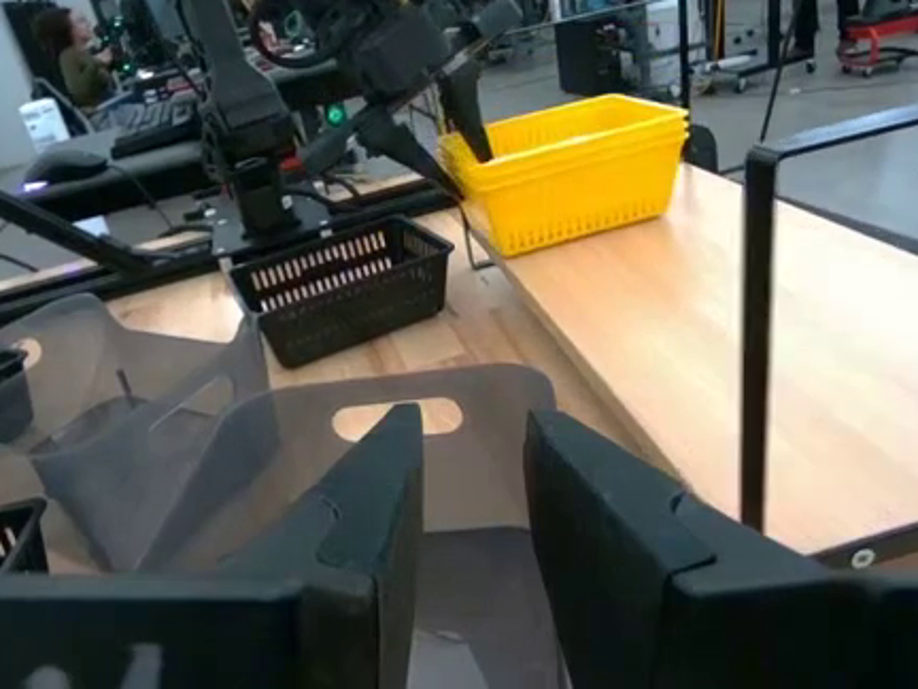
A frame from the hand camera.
distance left right from fingers to the yellow basket at (568, 166)?
98 mm right
How much approach distance remains between the fingertips and the yellow basket at (568, 166)?
Approximately 397 mm
